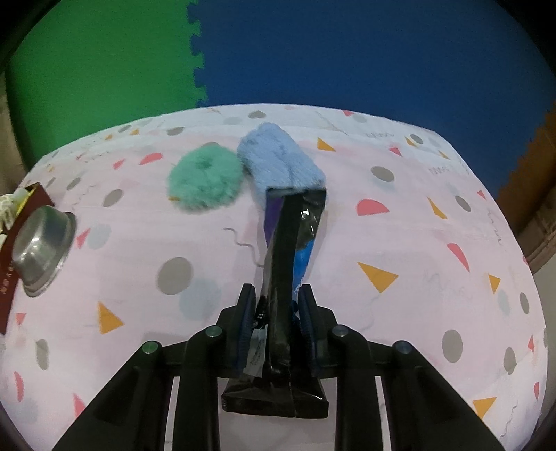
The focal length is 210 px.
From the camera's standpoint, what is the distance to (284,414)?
0.075 m

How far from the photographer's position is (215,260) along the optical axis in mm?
157

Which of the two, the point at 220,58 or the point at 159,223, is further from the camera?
the point at 220,58

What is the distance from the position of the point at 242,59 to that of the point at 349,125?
0.232 meters

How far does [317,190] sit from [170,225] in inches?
5.11

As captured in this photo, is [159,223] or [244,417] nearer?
[244,417]

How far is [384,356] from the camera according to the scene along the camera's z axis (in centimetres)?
6.6

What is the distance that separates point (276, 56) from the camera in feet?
0.933

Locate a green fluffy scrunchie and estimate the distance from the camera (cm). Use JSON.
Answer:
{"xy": [205, 180], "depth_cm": 17.8}

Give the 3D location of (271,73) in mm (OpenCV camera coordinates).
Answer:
(-9, -302, 311)

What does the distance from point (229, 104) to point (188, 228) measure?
1.036 ft

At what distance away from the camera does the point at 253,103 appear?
35.8 centimetres

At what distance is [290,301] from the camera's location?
100 millimetres

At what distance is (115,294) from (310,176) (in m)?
0.189

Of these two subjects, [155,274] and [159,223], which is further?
[159,223]

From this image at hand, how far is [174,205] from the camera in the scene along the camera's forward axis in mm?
192

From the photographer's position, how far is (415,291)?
14.3cm

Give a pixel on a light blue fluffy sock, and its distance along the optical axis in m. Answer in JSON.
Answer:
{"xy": [281, 163], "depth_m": 0.183}

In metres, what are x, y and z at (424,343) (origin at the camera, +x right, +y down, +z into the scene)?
(0.111, 0.080, 0.117)
